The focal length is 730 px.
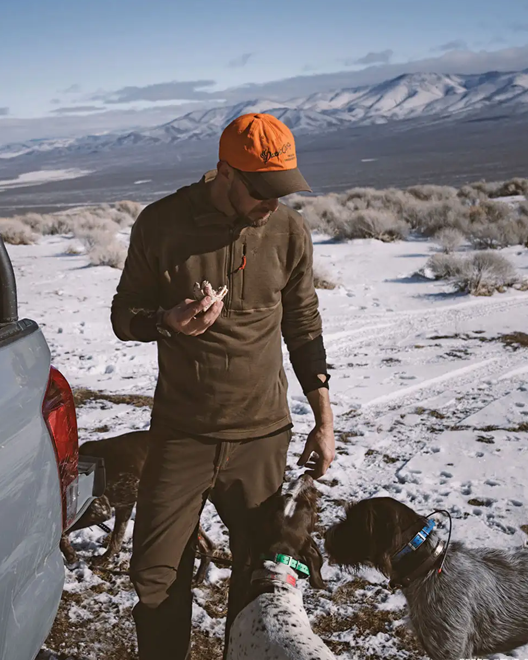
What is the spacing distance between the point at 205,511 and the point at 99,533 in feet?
2.17

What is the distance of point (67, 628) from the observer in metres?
3.54

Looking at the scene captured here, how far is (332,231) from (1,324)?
55.5ft

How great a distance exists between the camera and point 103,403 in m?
6.59

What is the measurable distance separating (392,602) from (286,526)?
1.18 m

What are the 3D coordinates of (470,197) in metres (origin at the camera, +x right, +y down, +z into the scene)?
(7.64, -4.89, 27.06)

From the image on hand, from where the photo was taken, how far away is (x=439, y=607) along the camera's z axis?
116 inches

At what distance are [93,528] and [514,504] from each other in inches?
102

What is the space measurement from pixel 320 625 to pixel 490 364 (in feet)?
15.3

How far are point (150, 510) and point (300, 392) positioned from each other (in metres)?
4.16

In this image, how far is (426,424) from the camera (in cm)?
604

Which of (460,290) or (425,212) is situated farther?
(425,212)

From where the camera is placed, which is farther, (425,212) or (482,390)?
(425,212)

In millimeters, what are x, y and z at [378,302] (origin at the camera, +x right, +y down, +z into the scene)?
(1685, -410, 10770)

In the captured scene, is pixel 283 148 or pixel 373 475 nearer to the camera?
pixel 283 148

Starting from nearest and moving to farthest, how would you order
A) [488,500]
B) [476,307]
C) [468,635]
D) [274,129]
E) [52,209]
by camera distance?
[274,129]
[468,635]
[488,500]
[476,307]
[52,209]

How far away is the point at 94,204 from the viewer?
47799mm

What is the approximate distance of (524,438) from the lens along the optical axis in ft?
18.3

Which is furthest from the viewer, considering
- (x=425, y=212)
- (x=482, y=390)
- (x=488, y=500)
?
(x=425, y=212)

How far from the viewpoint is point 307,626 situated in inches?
103

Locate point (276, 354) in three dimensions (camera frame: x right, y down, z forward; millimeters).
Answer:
(48, 91, 2780)

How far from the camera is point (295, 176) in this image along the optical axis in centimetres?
248

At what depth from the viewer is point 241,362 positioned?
2.63m
